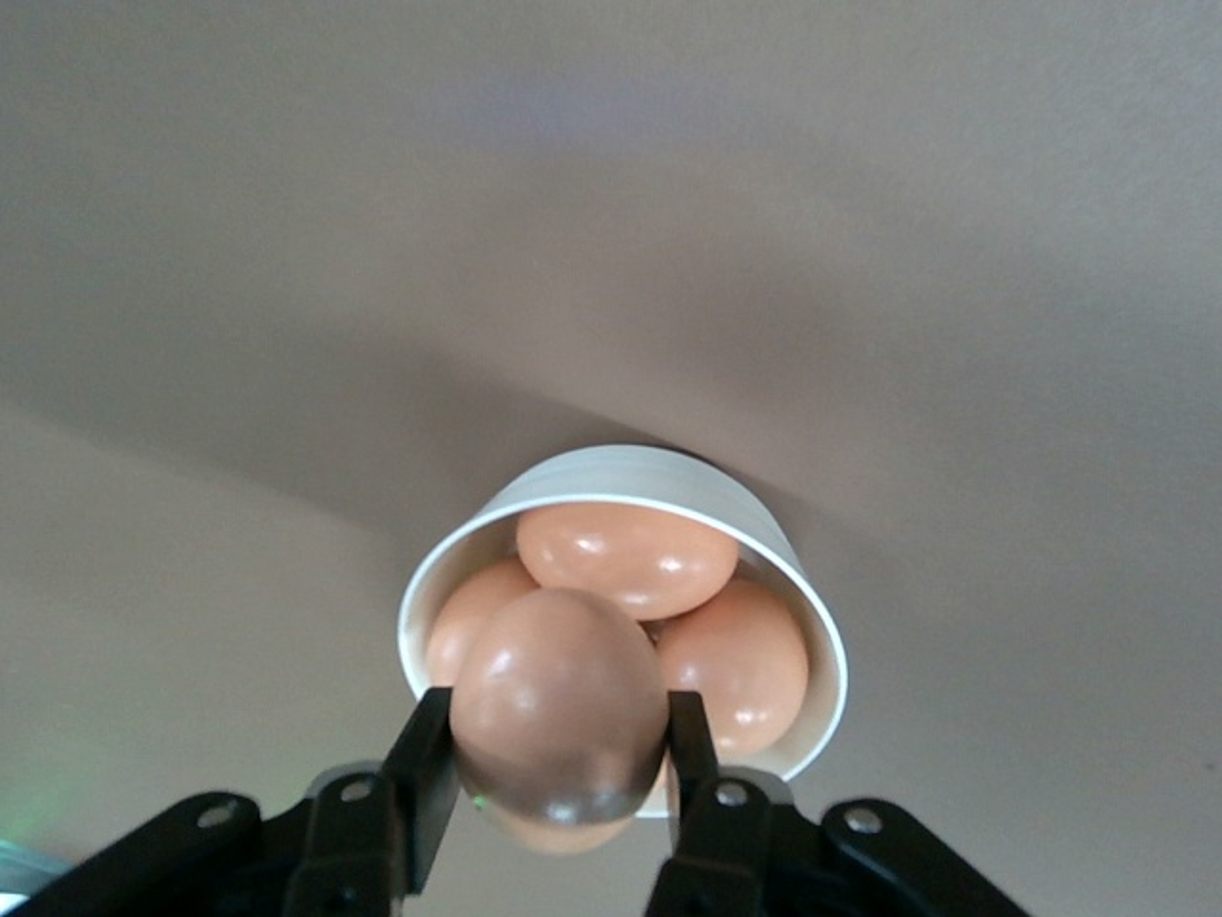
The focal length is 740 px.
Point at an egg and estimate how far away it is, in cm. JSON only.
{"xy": [655, 562], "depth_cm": 17.8}
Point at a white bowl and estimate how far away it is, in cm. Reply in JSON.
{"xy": [642, 476], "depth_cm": 18.1}
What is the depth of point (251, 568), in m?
0.255
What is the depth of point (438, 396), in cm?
21.0
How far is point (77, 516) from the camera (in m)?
0.254
